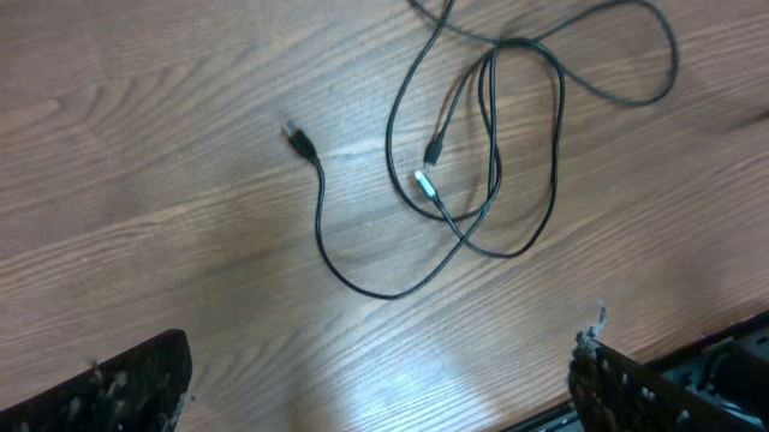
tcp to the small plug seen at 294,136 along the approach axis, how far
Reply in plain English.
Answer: Around 31.2 cm forward.
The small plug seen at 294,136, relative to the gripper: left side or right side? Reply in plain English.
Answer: My answer: left.
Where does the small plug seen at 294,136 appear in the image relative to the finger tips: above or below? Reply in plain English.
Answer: The small plug seen at 294,136 appears above the finger tips in the image.
